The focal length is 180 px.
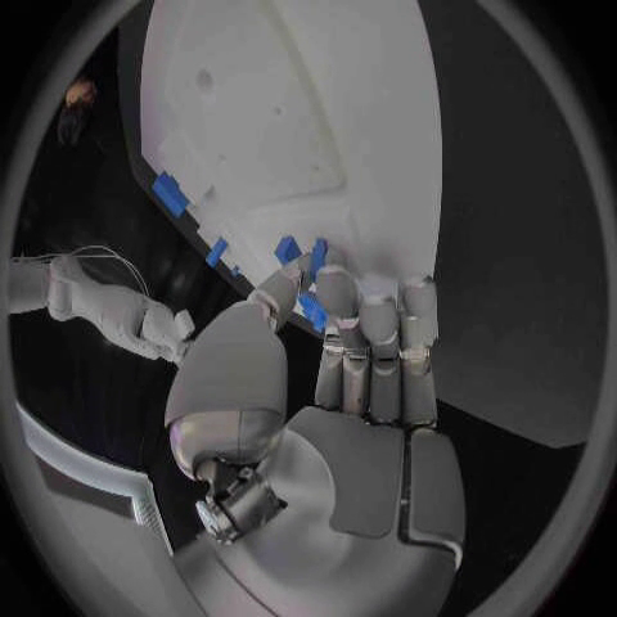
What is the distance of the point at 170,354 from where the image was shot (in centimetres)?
30.5

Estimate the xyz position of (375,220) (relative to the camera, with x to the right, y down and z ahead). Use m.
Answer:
(0.039, -0.043, 0.096)

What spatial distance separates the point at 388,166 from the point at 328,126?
1.30 inches

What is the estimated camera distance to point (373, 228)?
10.1 cm

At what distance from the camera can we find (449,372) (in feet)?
0.610

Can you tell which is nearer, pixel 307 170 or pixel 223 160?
pixel 307 170

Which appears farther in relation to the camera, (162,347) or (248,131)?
(162,347)

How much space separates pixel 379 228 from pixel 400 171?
0.113 feet

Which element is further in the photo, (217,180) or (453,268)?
(217,180)

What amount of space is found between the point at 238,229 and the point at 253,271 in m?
0.090

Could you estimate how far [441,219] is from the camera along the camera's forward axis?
7.3cm

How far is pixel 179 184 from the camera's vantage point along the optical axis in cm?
18.7

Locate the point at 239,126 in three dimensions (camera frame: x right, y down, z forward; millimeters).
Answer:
(-43, -89, 77)

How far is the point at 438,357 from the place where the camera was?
0.180 m

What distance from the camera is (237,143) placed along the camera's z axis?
0.089 m

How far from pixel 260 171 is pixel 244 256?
168 mm

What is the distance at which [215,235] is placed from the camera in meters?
0.261

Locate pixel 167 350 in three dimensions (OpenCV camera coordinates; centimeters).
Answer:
(-32.1, 7.3, 30.5)

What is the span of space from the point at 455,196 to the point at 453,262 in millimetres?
39

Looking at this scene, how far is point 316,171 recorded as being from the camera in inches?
3.22

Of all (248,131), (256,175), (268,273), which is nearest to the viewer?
(248,131)

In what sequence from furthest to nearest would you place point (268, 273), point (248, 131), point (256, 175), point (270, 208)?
point (268, 273) → point (270, 208) → point (256, 175) → point (248, 131)

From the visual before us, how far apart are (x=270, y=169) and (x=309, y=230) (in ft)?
0.155
